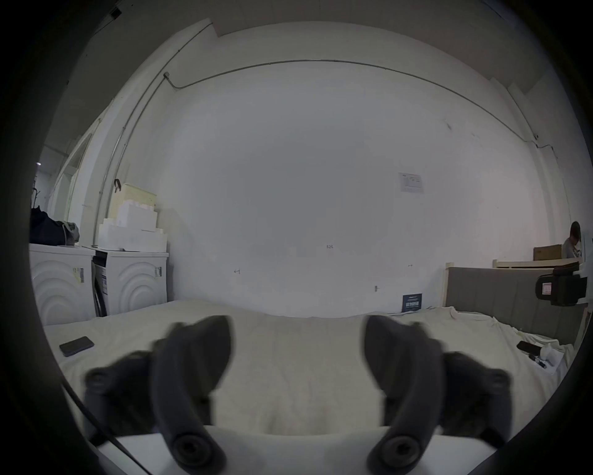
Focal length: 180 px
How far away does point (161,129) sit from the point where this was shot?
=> Approx. 58.4 in.
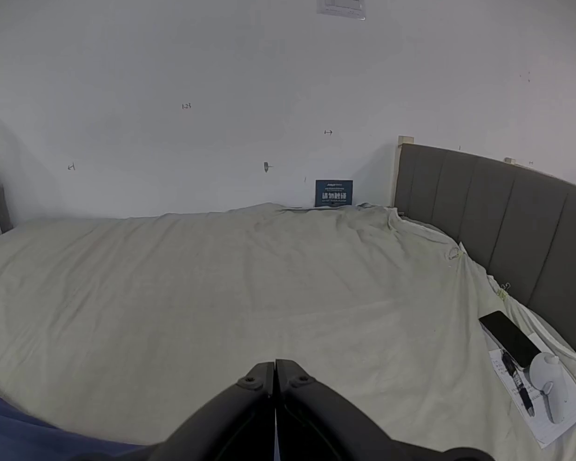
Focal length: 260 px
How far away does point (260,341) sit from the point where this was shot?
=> Approx. 16.4 in.
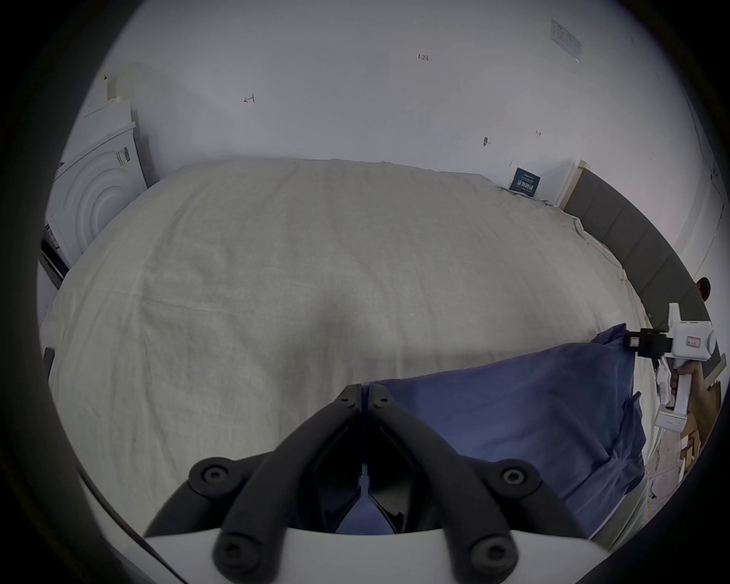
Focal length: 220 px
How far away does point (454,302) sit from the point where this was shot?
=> Approx. 11.3 in.
